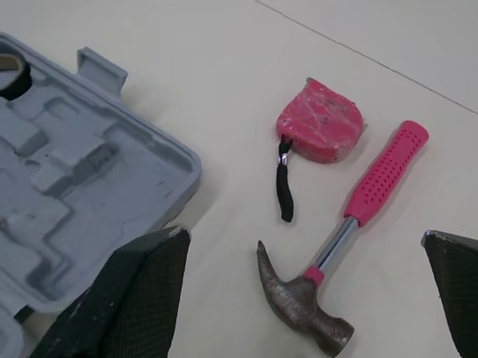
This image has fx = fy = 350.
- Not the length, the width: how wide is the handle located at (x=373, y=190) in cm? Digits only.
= 2.1
